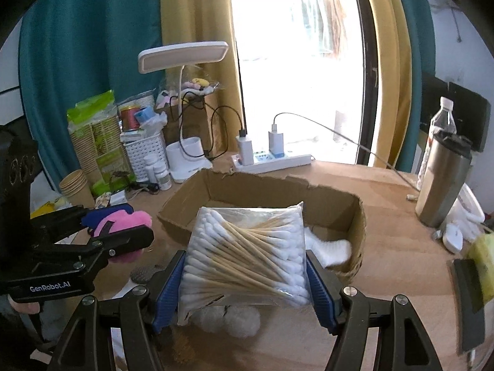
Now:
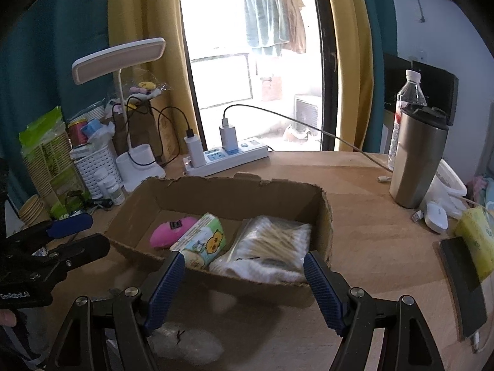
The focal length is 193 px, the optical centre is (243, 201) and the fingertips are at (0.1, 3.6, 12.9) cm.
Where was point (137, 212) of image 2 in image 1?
[190, 197]
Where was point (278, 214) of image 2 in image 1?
[319, 216]
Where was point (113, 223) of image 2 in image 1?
[168, 204]
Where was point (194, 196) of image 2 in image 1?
[246, 191]
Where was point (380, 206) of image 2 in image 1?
[406, 222]
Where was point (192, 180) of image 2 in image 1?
[246, 176]
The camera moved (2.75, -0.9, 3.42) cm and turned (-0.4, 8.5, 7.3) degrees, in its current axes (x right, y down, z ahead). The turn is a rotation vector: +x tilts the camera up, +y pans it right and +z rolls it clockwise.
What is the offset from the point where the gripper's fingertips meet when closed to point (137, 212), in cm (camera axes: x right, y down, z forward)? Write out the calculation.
Same point in image 1: (190, 197)
Lens distortion: too large to triangulate
Estimated depth ≈ 26.4 cm
Right of the camera ≈ -16.4 cm
Down from the camera ≈ 1.7 cm
Offset = (right, down, depth) − fingertips = (-16.4, 1.7, 26.4) − (0.1, 3.6, 12.9) = (-16.5, -1.9, 13.5) cm
Between the fingers? no
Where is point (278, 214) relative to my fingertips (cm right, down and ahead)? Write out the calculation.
Same point in image 1: (319, 216)
Lens distortion: too large to triangulate
Estimated depth ≈ 25.2 cm
Right of the camera = (x − centre x) × depth / focal length = (278 − 243) × 25.2 / 193 = 4.6 cm
Down from the camera = (y − centre y) × depth / focal length = (214 − 201) × 25.2 / 193 = 1.7 cm
Offset = (right, down, depth) − fingertips = (4.6, 1.7, 25.2) − (0.1, 3.6, 12.9) = (4.5, -1.9, 12.3) cm
Between the fingers? no
